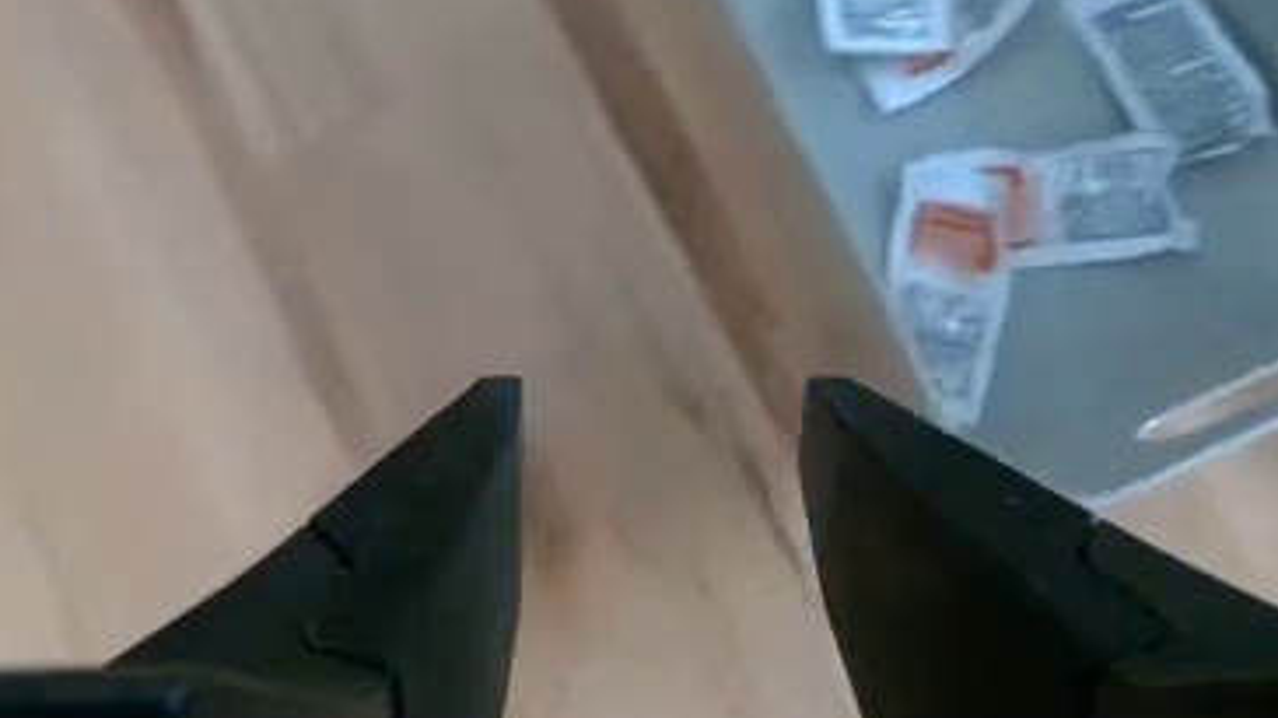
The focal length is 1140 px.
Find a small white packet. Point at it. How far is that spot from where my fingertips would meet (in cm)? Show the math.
Where the fingertips would meet: pixel (682, 419), depth ≈ 10.9 cm
Small white packet: pixel (1174, 68), depth ≈ 28.6 cm
Forward = object depth - fingertip depth = 28.6 - 10.9 = 17.7 cm
Right of the fingertips ≈ 14.2 cm
Down from the fingertips ≈ -5.8 cm
Distance = √(forward² + right² + down²) = √(17.7² + 14.2² + (-5.8)²) = 23.4 cm
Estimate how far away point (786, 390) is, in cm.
28.6
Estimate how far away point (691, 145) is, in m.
0.297
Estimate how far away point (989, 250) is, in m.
0.282
